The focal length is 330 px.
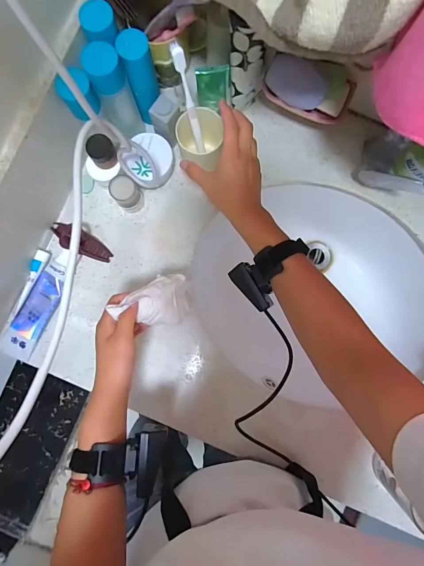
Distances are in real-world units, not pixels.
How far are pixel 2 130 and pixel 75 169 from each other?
0.210 metres

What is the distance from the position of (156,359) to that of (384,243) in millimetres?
461

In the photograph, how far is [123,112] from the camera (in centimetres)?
46.3

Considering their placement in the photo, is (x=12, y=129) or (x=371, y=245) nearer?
(x=12, y=129)

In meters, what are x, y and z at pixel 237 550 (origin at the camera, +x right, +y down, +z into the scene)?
(0.019, 0.194, 0.243)

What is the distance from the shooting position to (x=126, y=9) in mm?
415

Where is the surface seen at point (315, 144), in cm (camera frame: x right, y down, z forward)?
(17.1, -22.9, 55.2)

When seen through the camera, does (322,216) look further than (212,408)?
Yes

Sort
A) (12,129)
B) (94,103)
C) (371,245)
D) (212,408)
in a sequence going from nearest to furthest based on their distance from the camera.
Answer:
1. (12,129)
2. (94,103)
3. (212,408)
4. (371,245)

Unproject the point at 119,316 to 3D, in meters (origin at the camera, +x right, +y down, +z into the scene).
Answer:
(-0.107, 0.038, 0.385)

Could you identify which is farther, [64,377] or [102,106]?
[64,377]

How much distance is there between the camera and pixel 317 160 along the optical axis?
55.1cm

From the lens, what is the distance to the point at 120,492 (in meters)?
0.351

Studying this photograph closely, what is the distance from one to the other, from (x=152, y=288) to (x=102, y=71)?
0.256 m

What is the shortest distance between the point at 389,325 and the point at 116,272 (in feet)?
1.722

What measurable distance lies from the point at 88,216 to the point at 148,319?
9.02 inches

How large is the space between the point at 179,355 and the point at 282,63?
43.7 centimetres

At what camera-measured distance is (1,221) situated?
492 millimetres

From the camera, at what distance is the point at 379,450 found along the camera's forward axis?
0.275 m

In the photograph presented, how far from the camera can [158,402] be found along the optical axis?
515 mm

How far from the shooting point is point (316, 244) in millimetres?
724

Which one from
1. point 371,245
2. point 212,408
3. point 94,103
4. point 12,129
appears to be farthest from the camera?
point 371,245

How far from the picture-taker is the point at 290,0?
0.882ft
